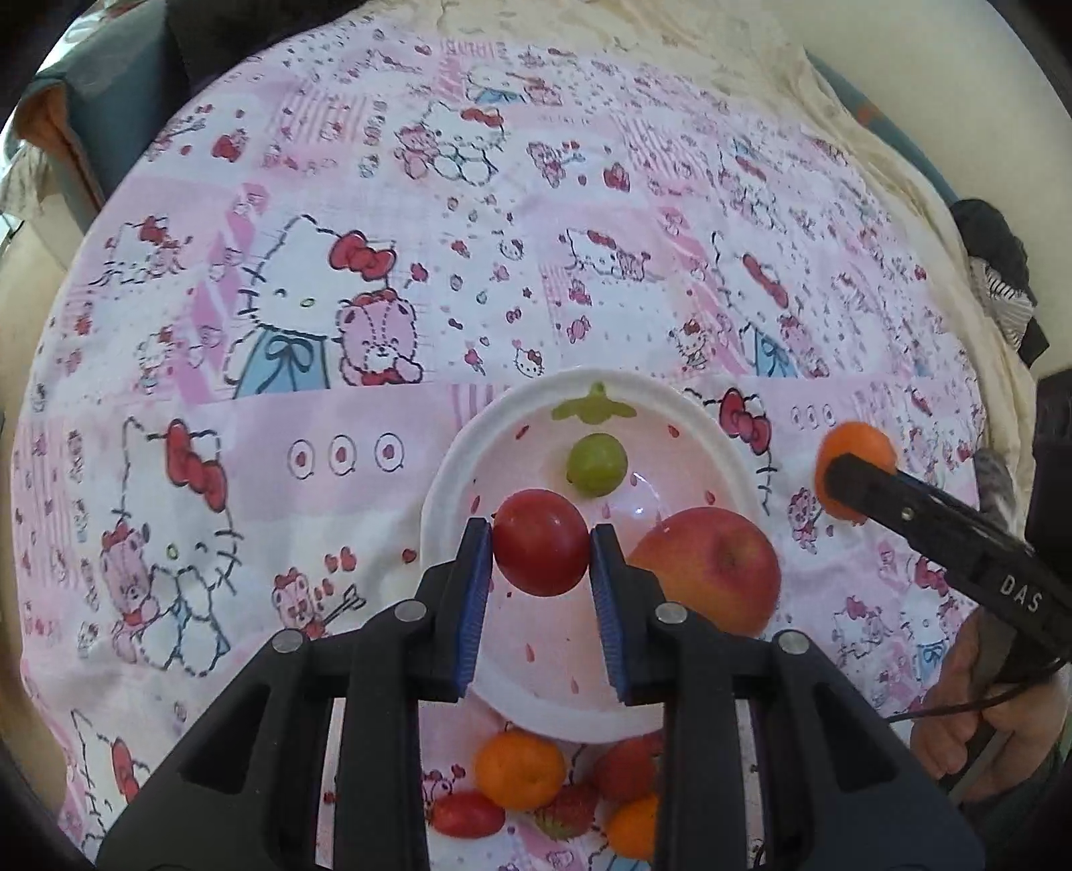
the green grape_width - 0.03 m.
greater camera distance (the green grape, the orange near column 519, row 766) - The green grape.
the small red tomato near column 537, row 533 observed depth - 0.11 m.
